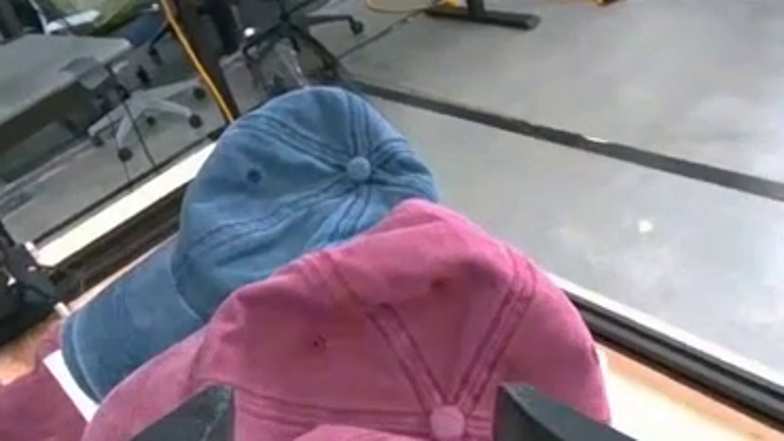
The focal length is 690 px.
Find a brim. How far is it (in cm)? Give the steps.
Location: (134, 321)
Edge pixels: (68, 370), (177, 289)
Size in pixels = sqrt((177 - 68)**2 + (370 - 289)**2) = 136 px
Actual size ~ 8.6 cm
Distance from the camera = focal length * actual size / size in pixels = 690 * 8.6 / 136 = 43.6 cm
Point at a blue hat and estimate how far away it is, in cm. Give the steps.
Location: (312, 166)
Edge pixels: (70, 318), (391, 127)
Size in pixels = sqrt((391 - 70)**2 + (318 - 127)**2) = 374 px
Actual size ~ 24.0 cm
Distance from the camera = focal length * actual size / size in pixels = 690 * 24.0 / 374 = 44.3 cm
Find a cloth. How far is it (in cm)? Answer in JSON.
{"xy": [365, 348], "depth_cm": 32.2}
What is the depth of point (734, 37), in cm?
249.5
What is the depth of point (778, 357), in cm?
144.8
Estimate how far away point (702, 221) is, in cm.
183.7
